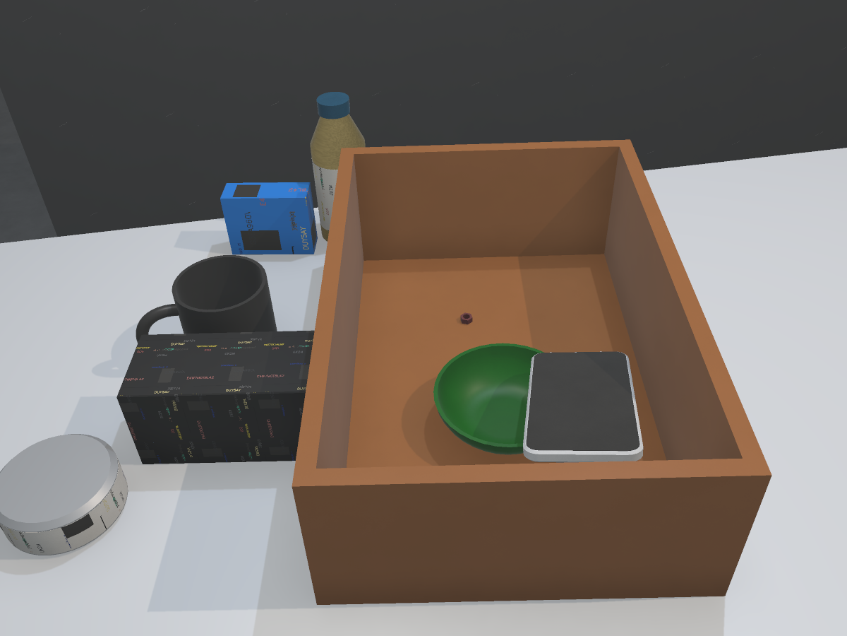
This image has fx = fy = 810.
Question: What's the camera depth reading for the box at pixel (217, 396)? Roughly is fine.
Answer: ~22 inches

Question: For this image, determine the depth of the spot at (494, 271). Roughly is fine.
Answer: ~31 inches

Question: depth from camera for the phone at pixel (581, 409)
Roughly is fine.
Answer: ~21 inches

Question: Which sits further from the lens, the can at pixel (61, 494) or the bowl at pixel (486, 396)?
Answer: the bowl

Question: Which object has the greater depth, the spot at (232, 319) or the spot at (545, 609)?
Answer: the spot at (232, 319)

